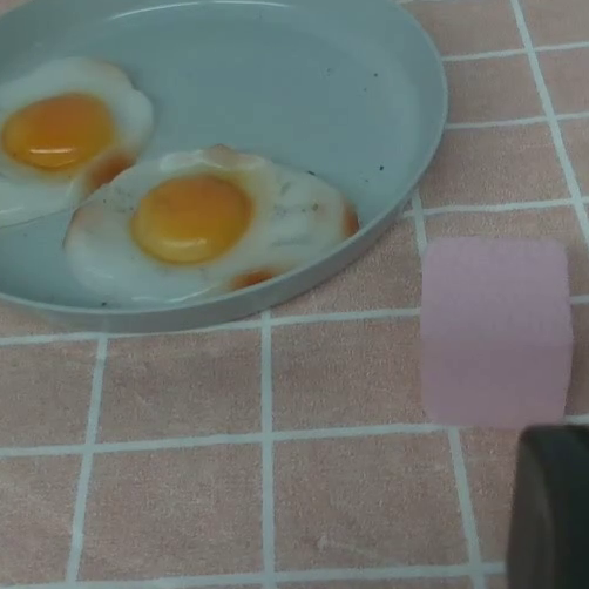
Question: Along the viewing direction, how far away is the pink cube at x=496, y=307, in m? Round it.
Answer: I'd estimate 0.26 meters.

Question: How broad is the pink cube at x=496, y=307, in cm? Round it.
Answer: Close to 4 centimeters.

